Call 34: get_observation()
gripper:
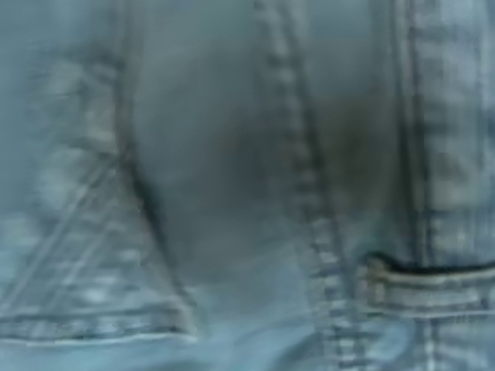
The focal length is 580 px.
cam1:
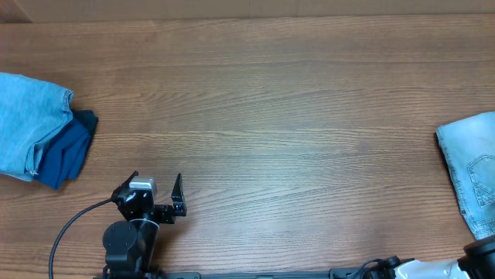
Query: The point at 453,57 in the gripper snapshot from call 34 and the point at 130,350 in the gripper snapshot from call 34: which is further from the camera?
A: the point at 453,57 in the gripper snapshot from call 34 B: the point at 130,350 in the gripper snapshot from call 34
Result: B: the point at 130,350 in the gripper snapshot from call 34
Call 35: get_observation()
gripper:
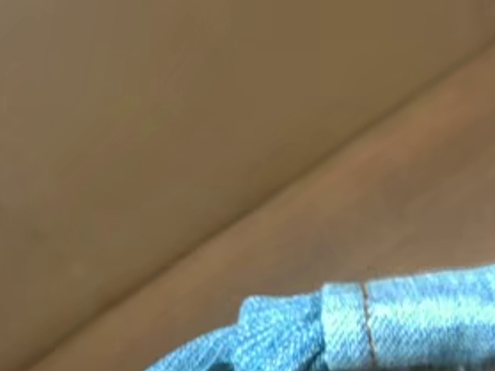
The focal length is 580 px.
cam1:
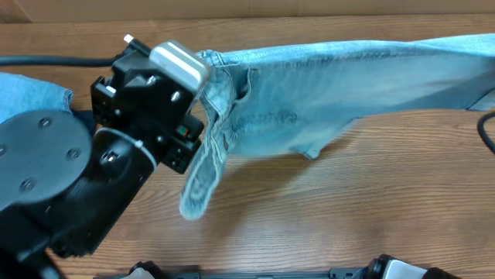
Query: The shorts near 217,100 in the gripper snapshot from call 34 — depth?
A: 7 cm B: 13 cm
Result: B: 13 cm
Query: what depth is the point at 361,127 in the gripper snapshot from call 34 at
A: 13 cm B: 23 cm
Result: A: 13 cm
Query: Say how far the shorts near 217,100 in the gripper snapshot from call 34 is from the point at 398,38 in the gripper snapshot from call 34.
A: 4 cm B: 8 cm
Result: A: 4 cm
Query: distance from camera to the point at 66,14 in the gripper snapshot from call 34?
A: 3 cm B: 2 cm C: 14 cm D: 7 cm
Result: C: 14 cm
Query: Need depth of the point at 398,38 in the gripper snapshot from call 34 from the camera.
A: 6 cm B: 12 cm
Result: B: 12 cm
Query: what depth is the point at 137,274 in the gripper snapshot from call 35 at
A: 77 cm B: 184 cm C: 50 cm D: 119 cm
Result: A: 77 cm
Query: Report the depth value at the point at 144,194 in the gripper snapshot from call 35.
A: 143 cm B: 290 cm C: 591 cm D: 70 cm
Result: D: 70 cm
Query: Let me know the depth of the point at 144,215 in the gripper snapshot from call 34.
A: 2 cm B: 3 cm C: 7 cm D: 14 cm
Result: D: 14 cm
